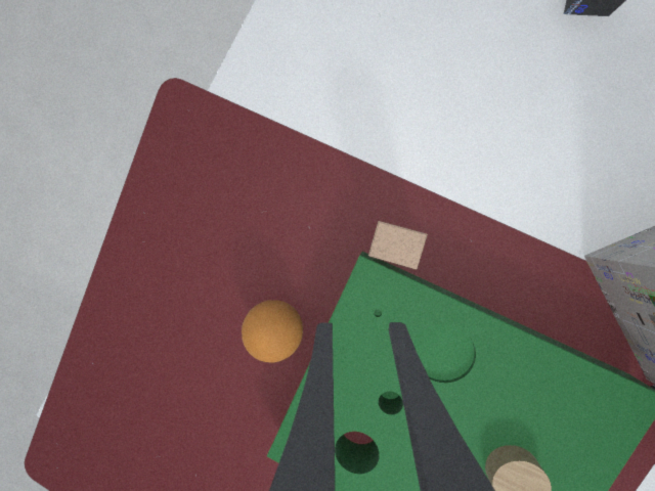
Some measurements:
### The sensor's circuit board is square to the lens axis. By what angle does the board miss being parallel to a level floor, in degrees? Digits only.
10

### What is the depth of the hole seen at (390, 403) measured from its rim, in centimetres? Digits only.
2

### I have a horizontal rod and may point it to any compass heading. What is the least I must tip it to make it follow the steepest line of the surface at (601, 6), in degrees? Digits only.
90

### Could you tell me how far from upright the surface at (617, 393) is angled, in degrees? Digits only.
90

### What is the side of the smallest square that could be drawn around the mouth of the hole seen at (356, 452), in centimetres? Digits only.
3

